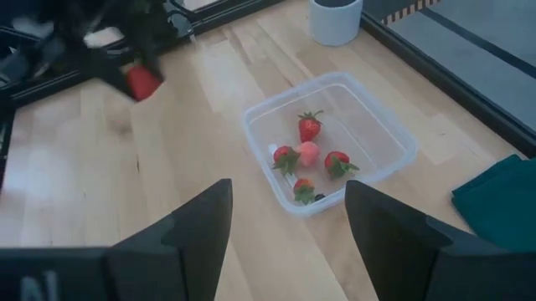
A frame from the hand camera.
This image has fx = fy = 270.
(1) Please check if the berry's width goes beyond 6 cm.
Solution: no
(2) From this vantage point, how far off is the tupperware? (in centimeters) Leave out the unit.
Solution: 39.9
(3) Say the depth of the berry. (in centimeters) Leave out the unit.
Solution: 28.1
